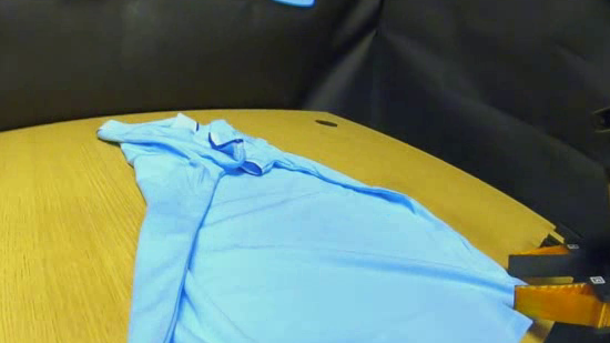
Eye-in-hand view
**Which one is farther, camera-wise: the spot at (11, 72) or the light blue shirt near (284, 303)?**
the spot at (11, 72)

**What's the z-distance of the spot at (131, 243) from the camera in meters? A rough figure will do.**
0.24 m

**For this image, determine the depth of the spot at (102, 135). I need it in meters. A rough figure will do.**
0.45 m

